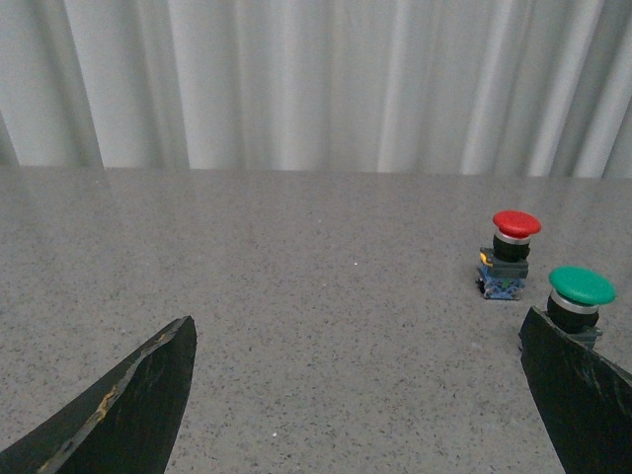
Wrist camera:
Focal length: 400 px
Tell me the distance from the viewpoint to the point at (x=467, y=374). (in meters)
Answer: 0.285 m
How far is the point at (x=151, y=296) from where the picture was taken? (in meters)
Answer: 0.363 m
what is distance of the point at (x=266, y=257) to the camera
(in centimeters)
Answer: 42.5 cm
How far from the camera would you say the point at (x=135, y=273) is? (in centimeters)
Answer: 39.7 cm
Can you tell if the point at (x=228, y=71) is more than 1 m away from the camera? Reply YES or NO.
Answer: NO
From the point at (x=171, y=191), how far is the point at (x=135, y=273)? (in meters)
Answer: 0.223 m
